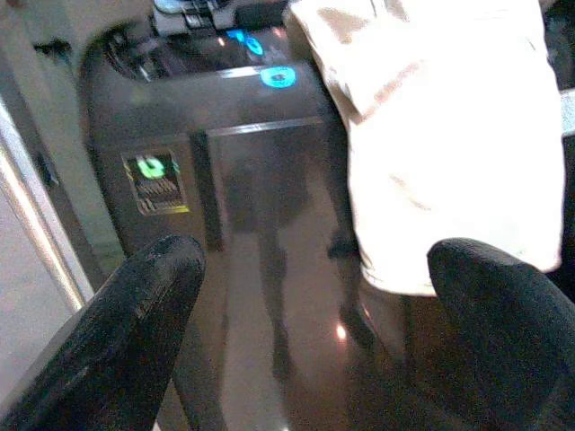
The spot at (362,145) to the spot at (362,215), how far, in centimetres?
~7.1 cm.
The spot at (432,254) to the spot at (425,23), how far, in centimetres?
~22.0 cm.
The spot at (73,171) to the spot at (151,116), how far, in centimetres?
~9.3 cm.
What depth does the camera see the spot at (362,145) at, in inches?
~11.8 in.
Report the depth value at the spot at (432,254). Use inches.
~4.1 in.
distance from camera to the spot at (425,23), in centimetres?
~25.7 cm.
